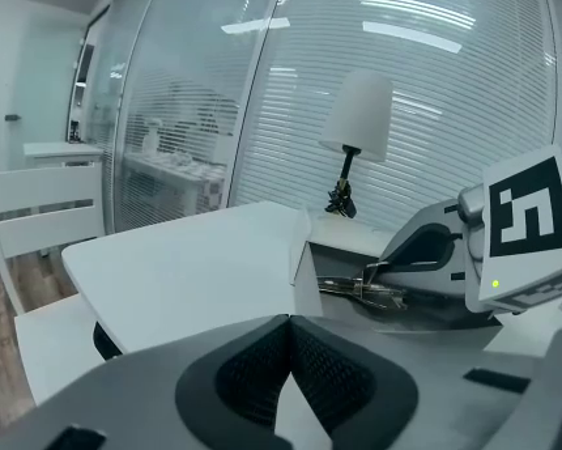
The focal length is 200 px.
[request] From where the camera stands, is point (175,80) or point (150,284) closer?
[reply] point (150,284)
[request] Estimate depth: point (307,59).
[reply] 55.1 centimetres
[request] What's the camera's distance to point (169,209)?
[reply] 100.5 centimetres
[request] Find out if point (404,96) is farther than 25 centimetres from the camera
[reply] yep
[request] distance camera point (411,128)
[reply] 48.8 centimetres
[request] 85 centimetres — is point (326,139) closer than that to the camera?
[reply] yep
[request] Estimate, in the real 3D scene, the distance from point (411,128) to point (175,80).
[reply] 107.4 centimetres
